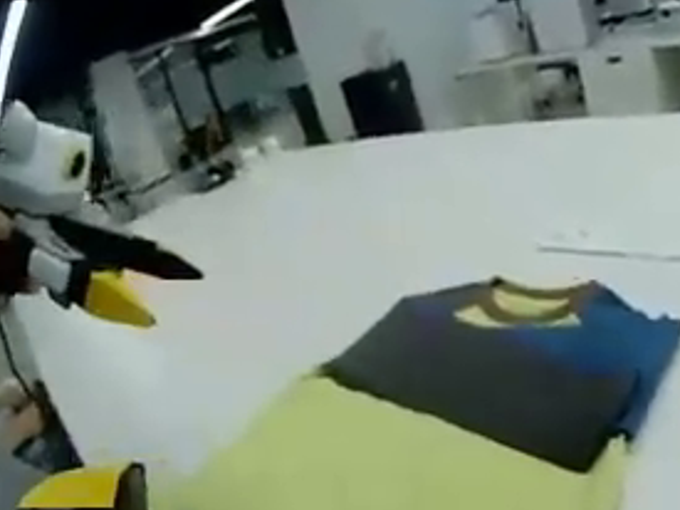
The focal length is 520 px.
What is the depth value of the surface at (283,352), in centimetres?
64.1 cm
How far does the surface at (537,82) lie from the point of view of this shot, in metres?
3.551 m
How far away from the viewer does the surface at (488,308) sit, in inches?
21.9 in
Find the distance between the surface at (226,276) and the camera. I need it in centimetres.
96.4 cm
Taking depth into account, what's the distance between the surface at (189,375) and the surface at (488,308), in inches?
15.6 in
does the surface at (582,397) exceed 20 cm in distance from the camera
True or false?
true
